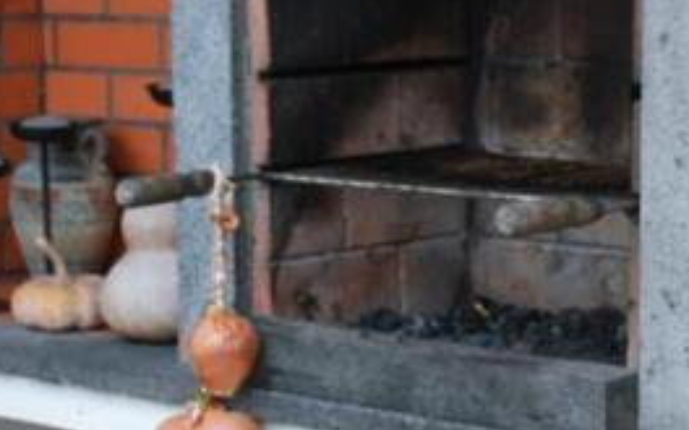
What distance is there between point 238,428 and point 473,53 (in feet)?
2.60

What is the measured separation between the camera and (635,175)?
3053mm

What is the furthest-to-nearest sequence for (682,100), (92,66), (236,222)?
1. (92,66)
2. (236,222)
3. (682,100)

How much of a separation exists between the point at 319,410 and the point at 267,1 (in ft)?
1.95

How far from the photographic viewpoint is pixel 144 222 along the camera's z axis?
3774 mm

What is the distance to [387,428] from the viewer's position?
3179 mm

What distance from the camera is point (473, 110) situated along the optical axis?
3767 mm

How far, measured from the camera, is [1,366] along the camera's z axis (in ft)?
12.3

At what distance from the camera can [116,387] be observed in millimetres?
3551

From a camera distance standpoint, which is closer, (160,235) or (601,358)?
(601,358)

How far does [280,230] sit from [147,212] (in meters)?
0.36

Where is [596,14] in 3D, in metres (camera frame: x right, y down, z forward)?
(0.37, -0.30, 3.55)

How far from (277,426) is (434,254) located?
0.52m

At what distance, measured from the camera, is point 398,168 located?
3.49m

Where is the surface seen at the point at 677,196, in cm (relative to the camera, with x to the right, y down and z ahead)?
(41, -2, 291)

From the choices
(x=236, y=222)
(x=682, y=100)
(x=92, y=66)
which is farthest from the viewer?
(x=92, y=66)

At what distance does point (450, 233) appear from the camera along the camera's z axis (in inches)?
149

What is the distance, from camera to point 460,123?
12.3 feet

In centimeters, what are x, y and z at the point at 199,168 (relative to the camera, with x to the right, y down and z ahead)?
(-21, -7, 349)

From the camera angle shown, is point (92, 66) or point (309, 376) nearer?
point (309, 376)

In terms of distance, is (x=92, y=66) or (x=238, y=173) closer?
(x=238, y=173)

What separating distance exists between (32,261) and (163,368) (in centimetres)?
64

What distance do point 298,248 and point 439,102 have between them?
14.2 inches
